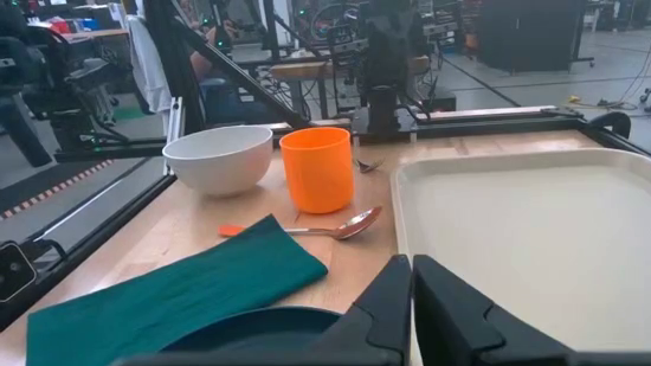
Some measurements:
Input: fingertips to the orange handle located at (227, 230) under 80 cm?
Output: Yes
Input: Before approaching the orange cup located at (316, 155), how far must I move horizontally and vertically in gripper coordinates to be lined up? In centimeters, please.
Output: Left: 8.1 cm / down: 3.9 cm
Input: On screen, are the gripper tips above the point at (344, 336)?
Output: Yes
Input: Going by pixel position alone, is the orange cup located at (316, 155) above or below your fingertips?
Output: Above
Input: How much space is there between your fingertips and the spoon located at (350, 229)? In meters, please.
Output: 0.314 m
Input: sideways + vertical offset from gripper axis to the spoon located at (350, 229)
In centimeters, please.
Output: Left: 4.1 cm / down: 11.2 cm
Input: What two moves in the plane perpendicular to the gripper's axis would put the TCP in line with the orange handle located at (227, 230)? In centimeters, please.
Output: Left: 19.3 cm / down: 12.9 cm
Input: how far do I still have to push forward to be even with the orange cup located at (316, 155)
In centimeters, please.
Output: 33.4 cm
